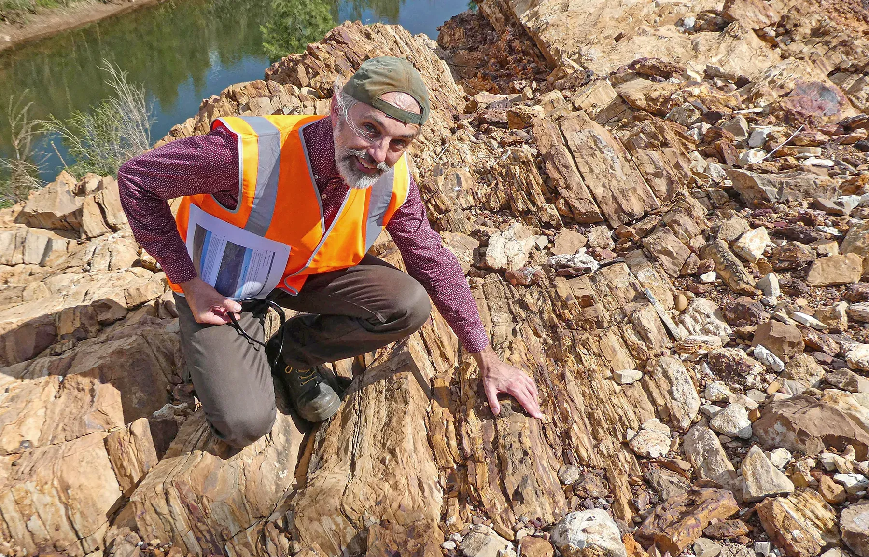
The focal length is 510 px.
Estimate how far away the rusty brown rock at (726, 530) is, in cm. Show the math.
Opposite edges: (703, 531), (748, 528)
Actual span ≈ 17.8 cm
Span in pixels = √((748 − 703)² + (531 − 528)²) = 45 px
Distance from the camera = focal length × actual span / span in pixels = 510 × 17.8 / 45 = 201.7 cm
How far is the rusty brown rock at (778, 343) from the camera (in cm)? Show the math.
Opposite edges: (756, 327), (803, 351)
Actual span ≈ 28.0 cm
Span in pixels = √((803 − 756)² + (351 − 327)²) = 53 px
Distance from the camera = focal length × actual span / span in pixels = 510 × 28.0 / 53 = 269.4 cm
